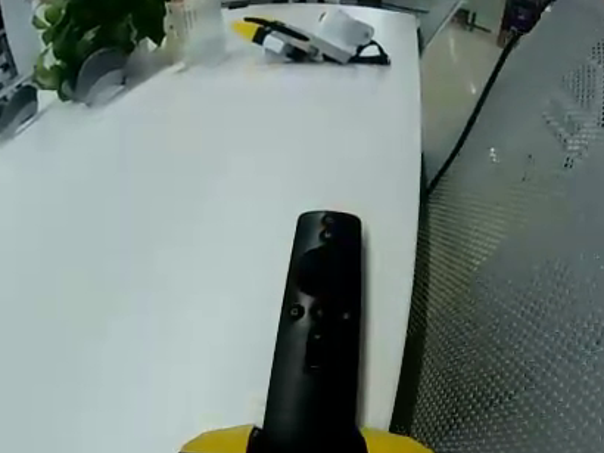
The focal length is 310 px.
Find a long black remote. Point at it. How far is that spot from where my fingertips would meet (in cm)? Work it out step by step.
Where the fingertips would meet: pixel (303, 391), depth ≈ 12.4 cm
Long black remote: pixel (304, 446), depth ≈ 9.8 cm
Forward = object depth − fingertip depth = 9.8 − 12.4 = -2.6 cm
Right of the fingertips ≈ 0.1 cm
Down from the fingertips ≈ 1.1 cm
Straight-line distance = √(forward² + right² + down²) = √((-2.6)² + 0.1² + 1.1²) = 2.8 cm
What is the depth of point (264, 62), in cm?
38.5
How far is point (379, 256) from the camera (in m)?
0.17
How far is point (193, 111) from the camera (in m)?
0.29
